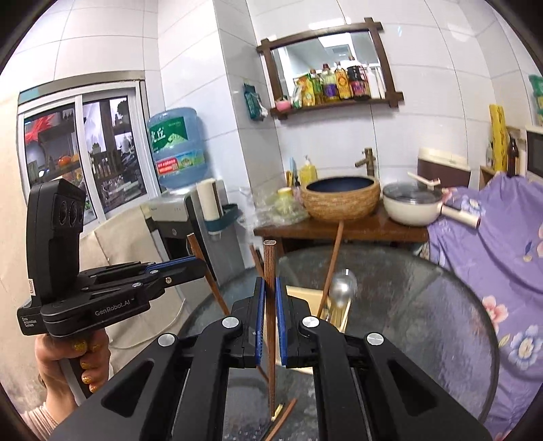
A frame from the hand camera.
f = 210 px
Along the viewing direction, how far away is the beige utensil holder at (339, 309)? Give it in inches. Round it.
11
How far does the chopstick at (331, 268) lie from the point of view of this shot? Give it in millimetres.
293
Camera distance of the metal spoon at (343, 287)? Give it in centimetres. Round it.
28
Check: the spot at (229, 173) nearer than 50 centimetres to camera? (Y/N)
N
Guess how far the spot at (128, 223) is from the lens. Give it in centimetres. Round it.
88
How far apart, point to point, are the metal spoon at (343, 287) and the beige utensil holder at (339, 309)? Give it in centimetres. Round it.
3
